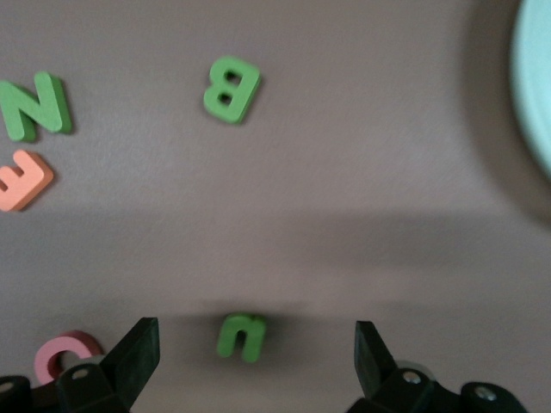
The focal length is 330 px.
Input: How much farther forward along the tool axis is the blue plate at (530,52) than the fingertips?
Output: 0.018 m
Input: What's the approach-axis offset to the green letter at (226,99) from the fingertips?
Output: 0.030 m
Input: Should the arm shift up or down, in the image from its camera, to be aimed at the green letter at (226,99)?
Output: up
Input: left/right + up/down from the tool axis to the blue plate
Output: right 0.140 m, then up 0.142 m
Input: Lateral offset, tool tip to the green letter at (226,99)?
Output: left 0.018 m
